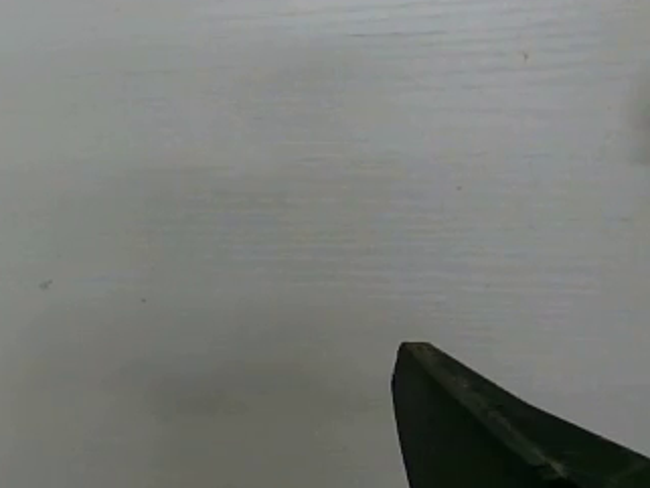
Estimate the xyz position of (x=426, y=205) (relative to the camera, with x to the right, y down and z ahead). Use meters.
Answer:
(0.034, -0.013, 0.287)

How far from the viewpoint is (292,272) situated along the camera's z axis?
11.44 inches

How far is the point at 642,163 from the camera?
0.936ft

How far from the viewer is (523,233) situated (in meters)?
0.29

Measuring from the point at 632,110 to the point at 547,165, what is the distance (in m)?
0.03

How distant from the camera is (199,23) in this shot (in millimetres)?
273

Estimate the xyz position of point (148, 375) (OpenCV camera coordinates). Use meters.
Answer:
(-0.067, 0.050, 0.297)

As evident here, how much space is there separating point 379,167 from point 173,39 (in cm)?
8.4

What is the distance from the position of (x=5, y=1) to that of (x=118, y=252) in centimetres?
9.8

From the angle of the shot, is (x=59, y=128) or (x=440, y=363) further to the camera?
(x=59, y=128)

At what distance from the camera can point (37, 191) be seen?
283 mm

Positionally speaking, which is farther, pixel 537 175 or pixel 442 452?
pixel 537 175

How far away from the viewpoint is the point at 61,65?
275mm

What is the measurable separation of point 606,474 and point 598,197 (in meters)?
0.21

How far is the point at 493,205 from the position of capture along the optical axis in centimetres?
28.7

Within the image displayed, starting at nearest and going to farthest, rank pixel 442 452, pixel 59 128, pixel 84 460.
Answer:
1. pixel 442 452
2. pixel 59 128
3. pixel 84 460

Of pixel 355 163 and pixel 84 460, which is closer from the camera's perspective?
pixel 355 163

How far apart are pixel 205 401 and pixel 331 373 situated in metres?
0.05

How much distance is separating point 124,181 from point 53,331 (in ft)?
0.21

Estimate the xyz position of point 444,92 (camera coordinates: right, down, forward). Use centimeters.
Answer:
(3.9, -5.1, 27.9)

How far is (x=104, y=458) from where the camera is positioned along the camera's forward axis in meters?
0.30

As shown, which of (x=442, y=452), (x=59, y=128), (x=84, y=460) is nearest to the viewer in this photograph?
(x=442, y=452)

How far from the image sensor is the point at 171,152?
281 millimetres
